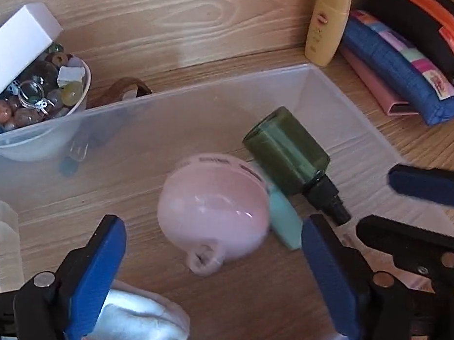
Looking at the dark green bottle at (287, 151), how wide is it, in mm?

roughly 41 mm

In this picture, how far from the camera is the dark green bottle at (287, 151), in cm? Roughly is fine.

Depth: 20 cm.

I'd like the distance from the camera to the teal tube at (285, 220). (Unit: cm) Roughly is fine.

It's 19 cm away.

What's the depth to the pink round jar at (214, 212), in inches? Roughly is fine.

The camera is 5 in from the pink round jar at (214, 212).

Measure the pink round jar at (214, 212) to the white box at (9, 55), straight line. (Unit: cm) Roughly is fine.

16 cm or so.

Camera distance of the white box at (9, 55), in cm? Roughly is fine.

Approximately 16 cm.

